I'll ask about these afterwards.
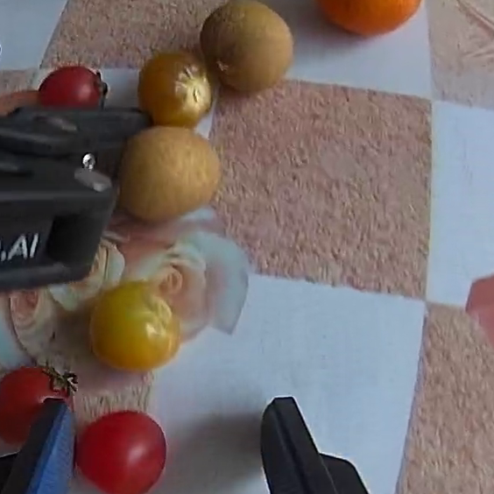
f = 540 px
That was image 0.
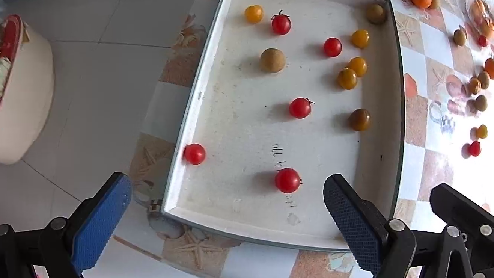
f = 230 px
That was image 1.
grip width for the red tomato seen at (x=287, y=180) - 2 cm
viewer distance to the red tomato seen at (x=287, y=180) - 19 cm
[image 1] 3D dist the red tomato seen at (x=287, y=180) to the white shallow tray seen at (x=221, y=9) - 19 cm
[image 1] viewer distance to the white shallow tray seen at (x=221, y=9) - 24 cm
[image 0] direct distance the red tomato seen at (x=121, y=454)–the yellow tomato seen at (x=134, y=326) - 3 cm
